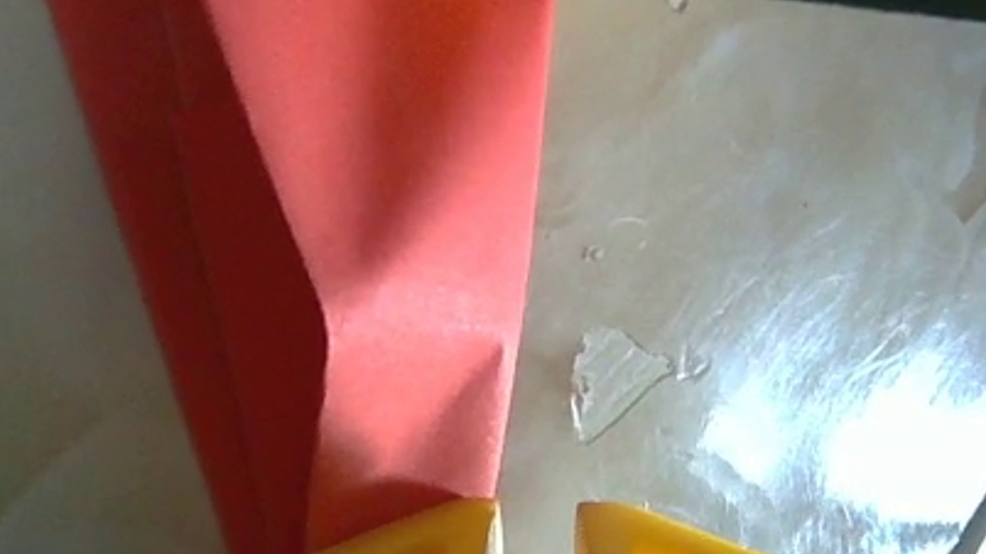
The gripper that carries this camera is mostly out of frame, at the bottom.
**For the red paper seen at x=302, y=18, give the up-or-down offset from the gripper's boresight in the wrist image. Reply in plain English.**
Viewed through the wrist-mounted camera, the red paper is displaced vertically from the gripper's boresight by 5.1 cm up.

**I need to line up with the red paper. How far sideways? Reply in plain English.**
Measured left/right from the fingertips, the red paper sits 1.9 cm left.

